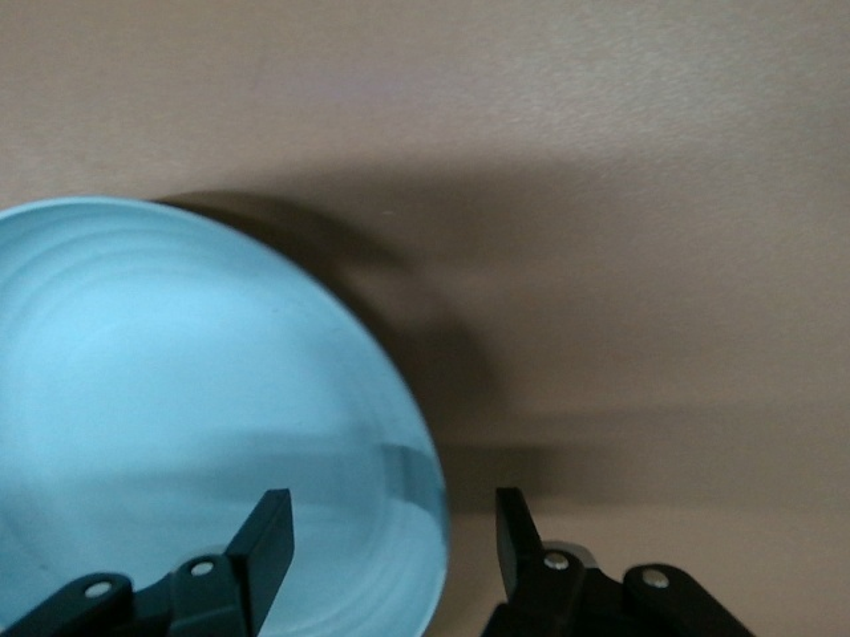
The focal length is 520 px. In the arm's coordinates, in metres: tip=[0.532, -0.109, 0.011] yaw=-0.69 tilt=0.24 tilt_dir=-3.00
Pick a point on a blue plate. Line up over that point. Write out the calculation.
Blue plate: pixel (183, 377)
Spot straight below the gripper: (400, 491)
Error right in the picture ≈ -0.077 m
Error up in the picture ≈ 0.035 m
Picture right, in the arm's axes = (cos(yaw), sin(yaw)) = (cos(-0.69), sin(-0.69)) = (0.771, -0.637)
Picture up, in the arm's axes = (-sin(yaw), cos(yaw)) = (0.637, 0.771)
Move = error right · picture right + error up · picture up = -0.077 · (0.771, -0.637) + 0.035 · (0.637, 0.771) = (-0.037, 0.076) m
Goal = tip + move = (0.532, -0.109) + (-0.037, 0.076) = (0.495, -0.033) m
Length of the move = √((-0.037)² + 0.076²) = 0.085 m
Lined up before the move (within 0.02 m)? 0.085 ≥ 0.02, so no
